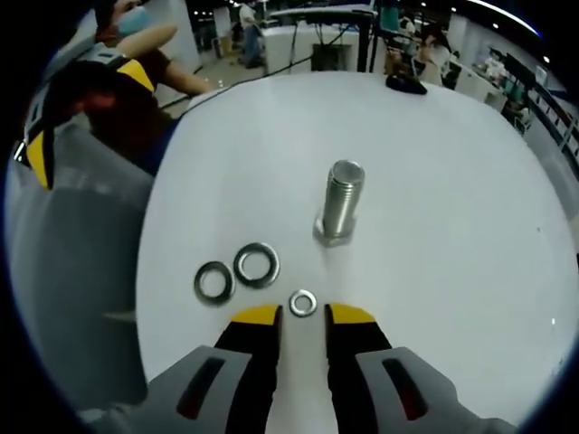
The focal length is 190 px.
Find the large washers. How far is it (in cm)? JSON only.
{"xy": [213, 281], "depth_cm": 13.5}
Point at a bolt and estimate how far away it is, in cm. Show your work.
Location: (339, 204)
Endpoints: (325, 196), (356, 204)
Apparent span = √((356 - 325)² + (204 - 196)²) = 32 px
Actual span ≈ 1.8 cm
Distance from the camera = focal length · actual span / apparent span = 190 · 1.8 / 32 = 10.7 cm
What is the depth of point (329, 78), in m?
0.316
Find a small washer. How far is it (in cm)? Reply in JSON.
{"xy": [302, 303], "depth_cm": 12.6}
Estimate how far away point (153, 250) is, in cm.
15.1
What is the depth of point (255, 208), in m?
0.166
